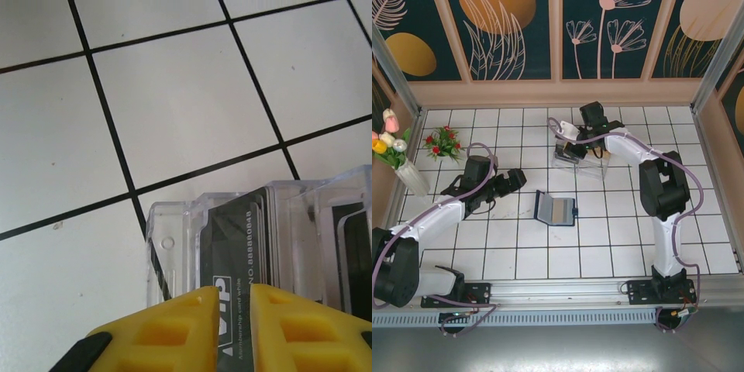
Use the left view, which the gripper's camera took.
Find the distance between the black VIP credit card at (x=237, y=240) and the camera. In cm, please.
Approximately 12.1 cm.
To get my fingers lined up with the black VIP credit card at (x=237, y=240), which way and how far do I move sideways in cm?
Right by 0.1 cm.
